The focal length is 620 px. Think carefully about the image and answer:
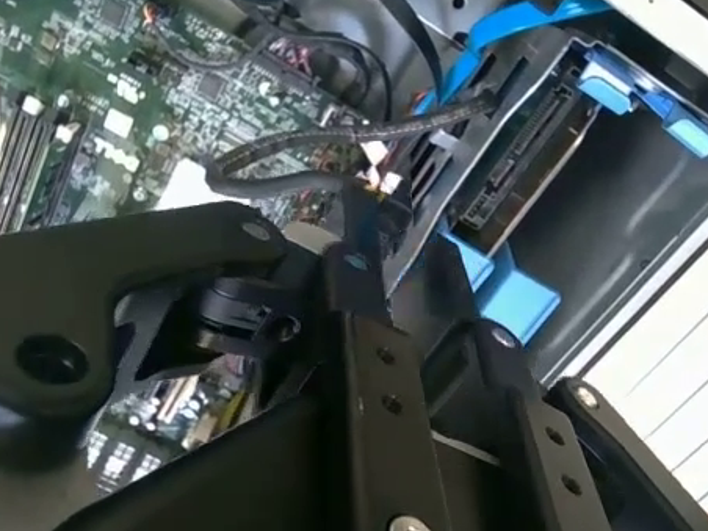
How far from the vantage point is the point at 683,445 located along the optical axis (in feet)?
1.450

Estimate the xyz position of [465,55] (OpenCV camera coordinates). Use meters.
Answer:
(0.043, -0.080, 0.235)

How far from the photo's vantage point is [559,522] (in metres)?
0.078

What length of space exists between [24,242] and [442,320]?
83mm

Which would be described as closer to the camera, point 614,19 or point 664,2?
point 664,2

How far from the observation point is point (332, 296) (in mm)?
108

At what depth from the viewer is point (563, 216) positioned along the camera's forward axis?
0.286 metres

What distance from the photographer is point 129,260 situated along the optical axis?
0.091 m

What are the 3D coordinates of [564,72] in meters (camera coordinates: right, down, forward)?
(0.065, -0.059, 0.189)

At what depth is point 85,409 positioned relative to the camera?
2.71 inches

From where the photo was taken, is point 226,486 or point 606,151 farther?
point 606,151

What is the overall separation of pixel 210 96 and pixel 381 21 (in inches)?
3.88

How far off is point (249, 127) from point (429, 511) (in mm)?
295

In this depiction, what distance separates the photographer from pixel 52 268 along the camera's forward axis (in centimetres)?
8.3

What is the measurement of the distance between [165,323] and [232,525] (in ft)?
0.147

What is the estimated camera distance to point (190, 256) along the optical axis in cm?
10.0

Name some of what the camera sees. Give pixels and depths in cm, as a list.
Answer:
- disk (533, 166): 20.2 cm

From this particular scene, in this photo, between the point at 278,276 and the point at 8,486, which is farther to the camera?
the point at 278,276
